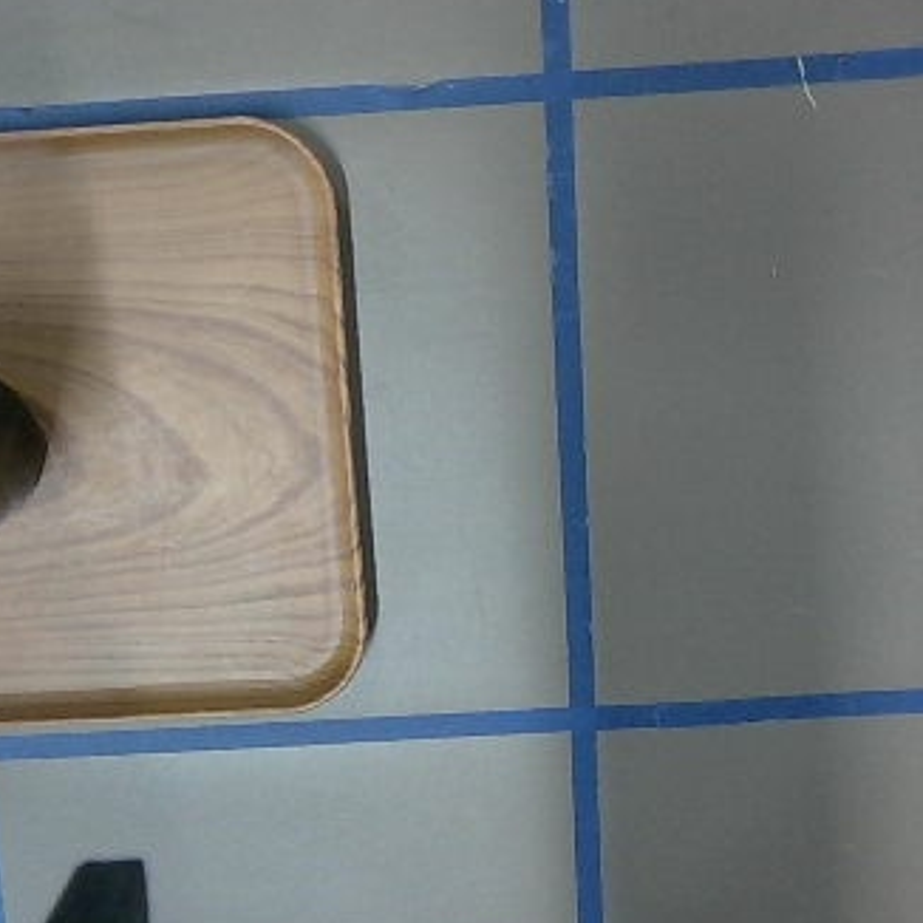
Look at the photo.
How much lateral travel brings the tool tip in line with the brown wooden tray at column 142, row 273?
12.3cm to the left, more or less.
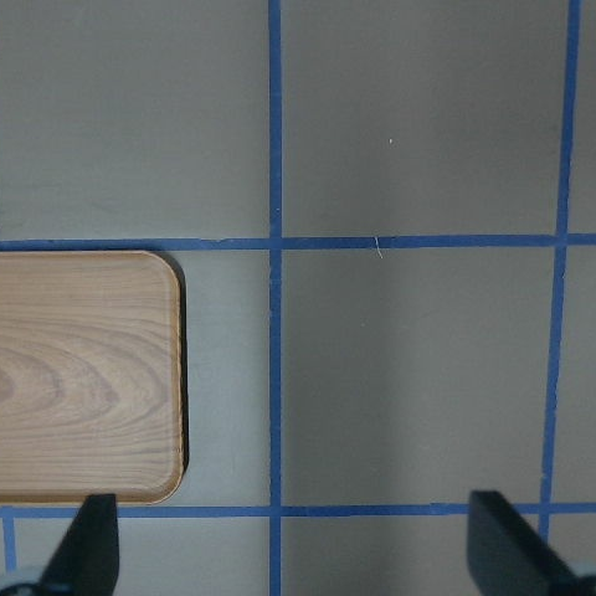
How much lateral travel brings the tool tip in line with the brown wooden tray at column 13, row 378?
21.7cm to the left, more or less.
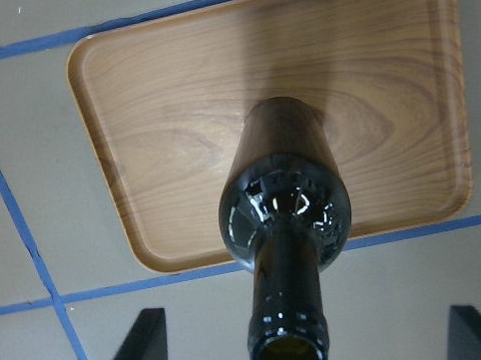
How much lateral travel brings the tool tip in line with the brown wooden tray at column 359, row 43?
5.9cm to the right, more or less.
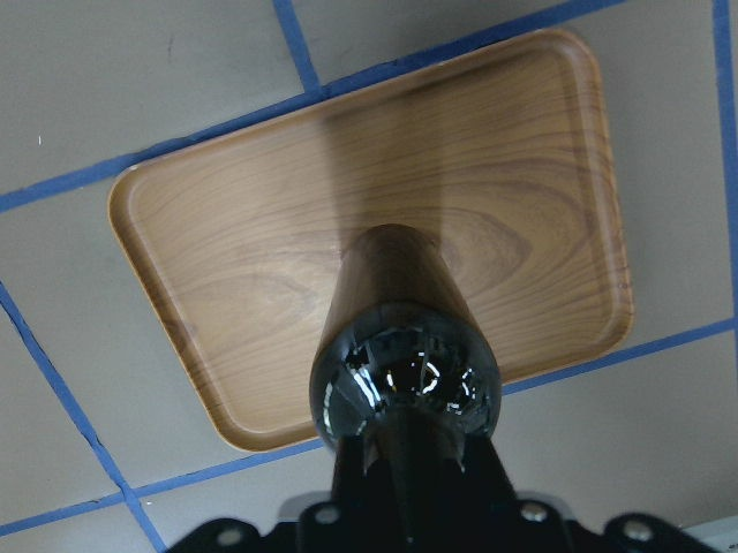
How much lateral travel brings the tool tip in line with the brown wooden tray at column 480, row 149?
5.3cm to the right, more or less.
